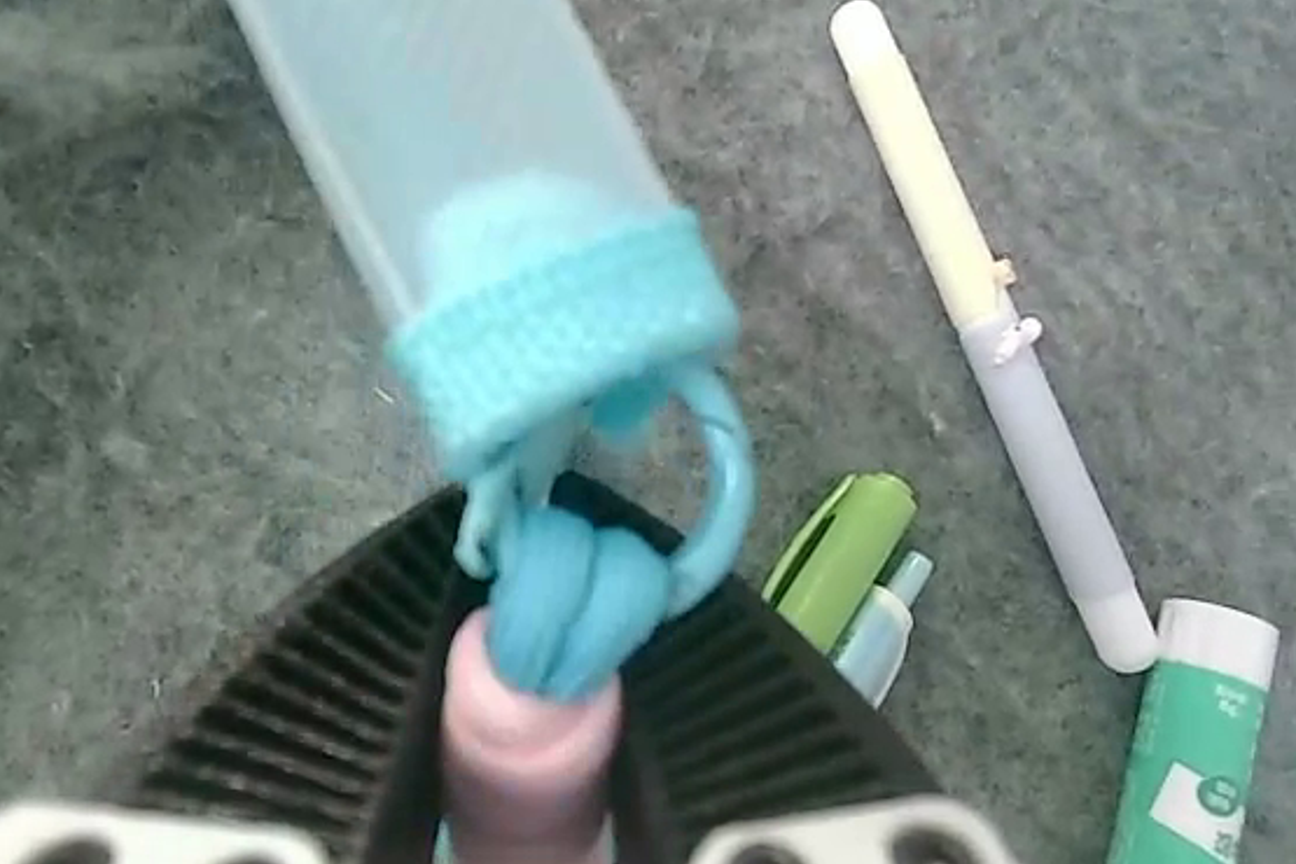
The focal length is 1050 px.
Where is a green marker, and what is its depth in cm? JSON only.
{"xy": [830, 566], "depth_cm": 19.2}
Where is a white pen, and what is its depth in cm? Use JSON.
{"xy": [974, 283], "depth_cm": 21.0}
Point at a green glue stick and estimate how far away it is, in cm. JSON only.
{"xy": [1182, 811], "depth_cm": 18.3}
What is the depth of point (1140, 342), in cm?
22.2
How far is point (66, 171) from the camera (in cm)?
19.8
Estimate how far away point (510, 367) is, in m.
0.094
